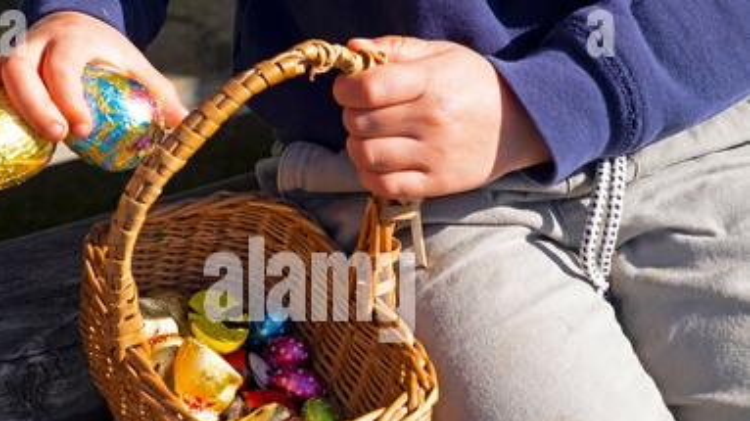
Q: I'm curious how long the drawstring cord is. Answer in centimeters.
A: 6.7 cm.
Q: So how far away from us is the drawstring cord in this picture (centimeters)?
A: 98.0 cm.
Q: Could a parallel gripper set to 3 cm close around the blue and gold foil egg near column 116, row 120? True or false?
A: False.
